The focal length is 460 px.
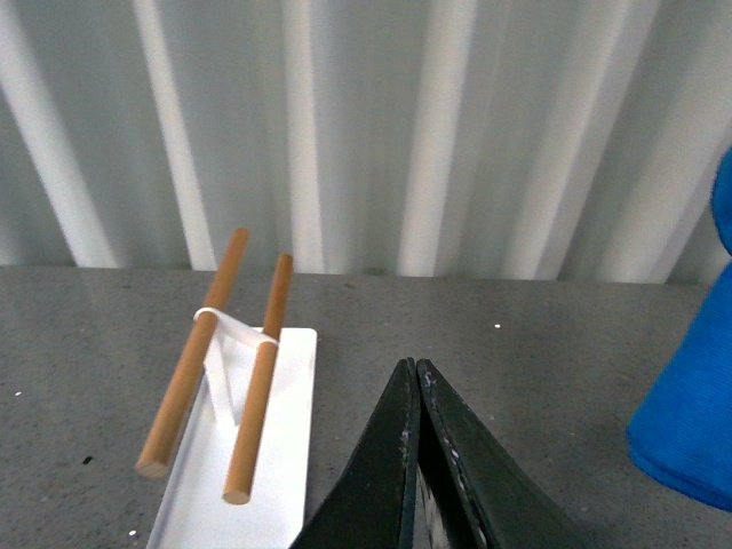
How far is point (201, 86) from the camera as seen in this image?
476mm

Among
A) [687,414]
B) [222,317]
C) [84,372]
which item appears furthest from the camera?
[84,372]

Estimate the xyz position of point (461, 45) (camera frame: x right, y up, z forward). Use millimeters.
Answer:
(96, 236, 453)

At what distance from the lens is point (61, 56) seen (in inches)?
18.19

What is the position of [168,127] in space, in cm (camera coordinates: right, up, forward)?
(-21.3, 16.6, 49.1)

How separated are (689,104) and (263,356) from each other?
1.742ft

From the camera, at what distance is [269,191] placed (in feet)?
1.936

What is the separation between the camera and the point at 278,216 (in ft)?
1.995

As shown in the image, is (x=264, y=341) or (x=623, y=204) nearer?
(x=264, y=341)

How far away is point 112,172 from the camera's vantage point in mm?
550

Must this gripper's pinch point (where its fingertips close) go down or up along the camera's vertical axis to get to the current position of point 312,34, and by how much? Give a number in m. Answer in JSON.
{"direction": "up", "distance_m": 0.257}

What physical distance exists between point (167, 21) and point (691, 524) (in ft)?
2.043

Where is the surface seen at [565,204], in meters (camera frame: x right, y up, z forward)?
(0.250, 0.097, 0.569)

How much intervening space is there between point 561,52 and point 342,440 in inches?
17.96

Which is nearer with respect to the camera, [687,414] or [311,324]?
[687,414]

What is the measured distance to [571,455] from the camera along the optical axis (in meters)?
0.404

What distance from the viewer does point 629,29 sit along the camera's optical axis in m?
0.446

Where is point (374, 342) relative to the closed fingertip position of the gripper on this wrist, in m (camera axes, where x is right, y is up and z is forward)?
(0.001, -0.047, 0.412)

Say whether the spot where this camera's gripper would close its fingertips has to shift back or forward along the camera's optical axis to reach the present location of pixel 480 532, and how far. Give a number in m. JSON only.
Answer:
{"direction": "back", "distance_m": 0.044}

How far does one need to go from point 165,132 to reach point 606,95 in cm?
48.1

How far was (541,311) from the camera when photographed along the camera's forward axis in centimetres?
58.3

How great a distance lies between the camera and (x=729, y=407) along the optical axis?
22.0cm

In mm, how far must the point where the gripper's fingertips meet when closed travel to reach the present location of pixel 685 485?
233

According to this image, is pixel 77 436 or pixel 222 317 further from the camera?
pixel 77 436

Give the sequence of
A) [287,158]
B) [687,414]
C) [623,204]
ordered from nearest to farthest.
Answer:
[687,414], [287,158], [623,204]

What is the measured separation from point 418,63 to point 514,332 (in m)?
0.323

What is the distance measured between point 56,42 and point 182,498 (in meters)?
0.452
